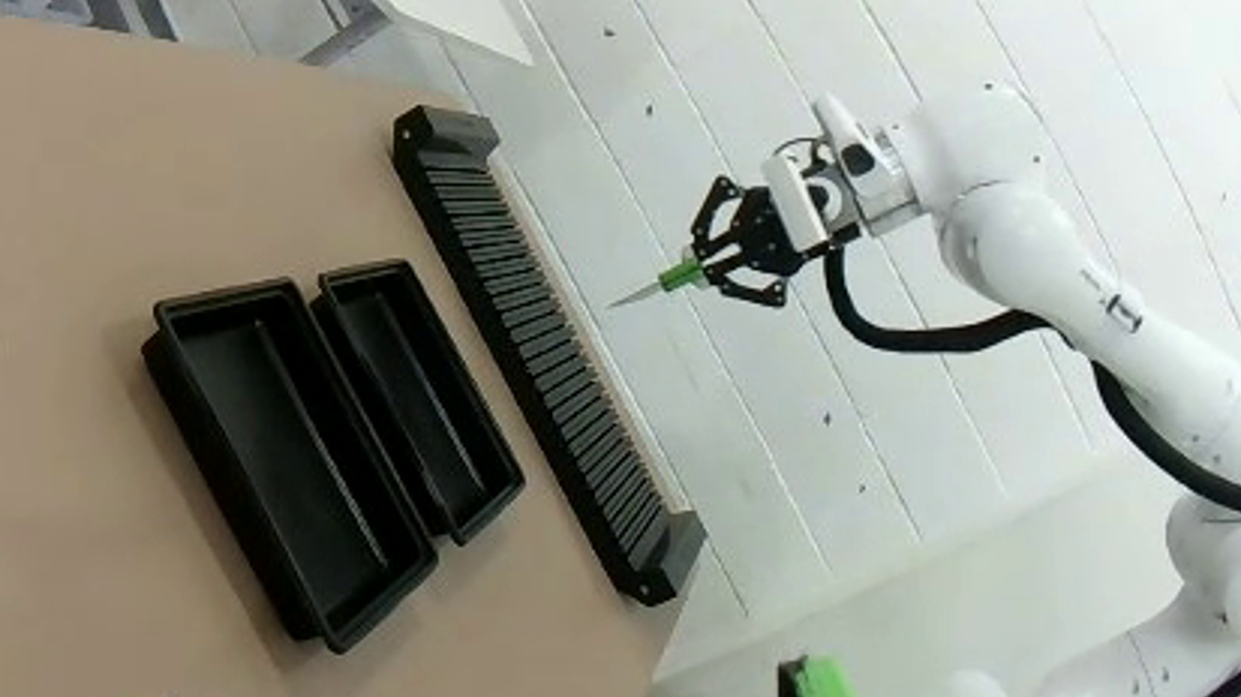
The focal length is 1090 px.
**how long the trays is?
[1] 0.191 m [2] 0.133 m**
1

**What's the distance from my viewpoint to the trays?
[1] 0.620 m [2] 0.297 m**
1

